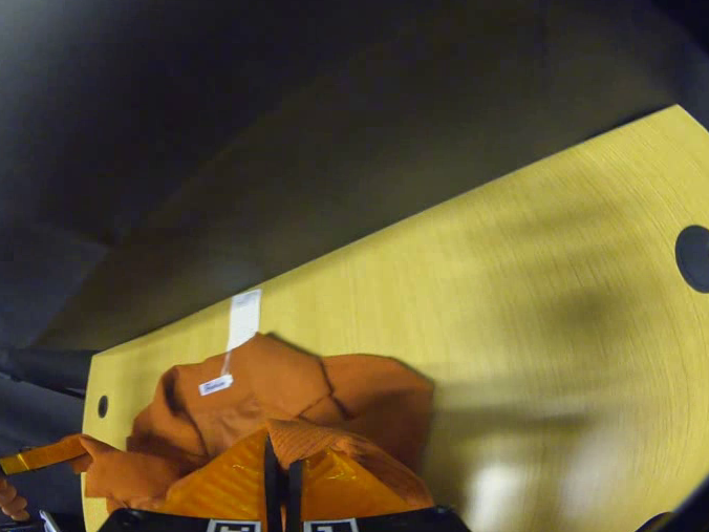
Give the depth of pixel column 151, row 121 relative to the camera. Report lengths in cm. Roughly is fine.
13 cm
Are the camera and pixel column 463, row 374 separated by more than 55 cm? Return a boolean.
false
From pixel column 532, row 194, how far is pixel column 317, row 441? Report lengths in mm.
262 mm
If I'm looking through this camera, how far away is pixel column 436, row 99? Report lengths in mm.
179 mm
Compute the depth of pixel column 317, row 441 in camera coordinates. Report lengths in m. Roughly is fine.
0.11 m
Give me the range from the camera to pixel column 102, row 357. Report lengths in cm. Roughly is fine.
56 cm
